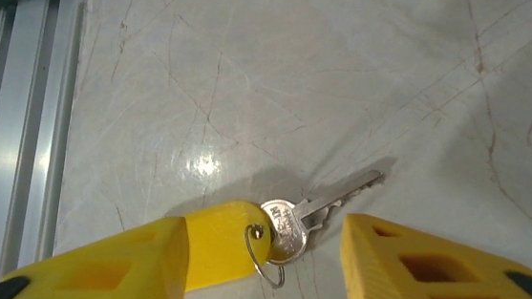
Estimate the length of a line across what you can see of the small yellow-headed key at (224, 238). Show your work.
Actual size: about 2.2 cm
Opposite edges: (216, 205), (234, 279)
Size in pixels = sqrt((234 - 216)^2 + (279 - 205)^2) = 76 px
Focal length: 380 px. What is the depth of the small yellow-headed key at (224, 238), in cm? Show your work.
Depth = focal length * actual size / size in pixels = 380 * 2.2 / 76 = 11.0 cm
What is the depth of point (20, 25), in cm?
18.5
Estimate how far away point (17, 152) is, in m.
0.16
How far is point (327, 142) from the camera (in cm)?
11.3
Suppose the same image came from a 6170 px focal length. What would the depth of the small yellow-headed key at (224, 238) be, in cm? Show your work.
Depth = focal length * actual size / size in pixels = 6170 * 2.2 / 76 = 178.6 cm
